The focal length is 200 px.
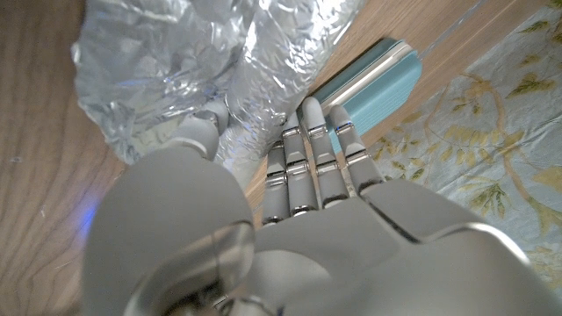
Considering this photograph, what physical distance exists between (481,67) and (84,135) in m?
0.660

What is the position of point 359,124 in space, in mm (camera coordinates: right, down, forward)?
(84, -36, 199)

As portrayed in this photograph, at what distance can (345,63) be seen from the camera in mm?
192

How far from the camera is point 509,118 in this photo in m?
0.372

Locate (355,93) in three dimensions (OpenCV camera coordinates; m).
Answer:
(0.071, -0.058, 0.178)

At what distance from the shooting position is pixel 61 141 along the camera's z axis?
0.367 ft

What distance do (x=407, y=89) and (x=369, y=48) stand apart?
5.4 cm

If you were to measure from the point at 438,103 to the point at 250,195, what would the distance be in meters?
0.474

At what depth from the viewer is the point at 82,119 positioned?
109 millimetres

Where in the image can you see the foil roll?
[255,79]

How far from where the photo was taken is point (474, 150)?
1.290 ft

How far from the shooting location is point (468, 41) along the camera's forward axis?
0.318 meters

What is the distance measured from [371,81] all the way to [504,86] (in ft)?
1.418

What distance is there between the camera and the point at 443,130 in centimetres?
43.4

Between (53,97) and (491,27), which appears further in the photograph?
(491,27)

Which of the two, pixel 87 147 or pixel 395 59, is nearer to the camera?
pixel 87 147

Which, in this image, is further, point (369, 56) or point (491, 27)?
point (491, 27)

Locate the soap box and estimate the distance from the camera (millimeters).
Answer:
[374,83], 177 millimeters

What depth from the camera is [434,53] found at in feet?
0.932
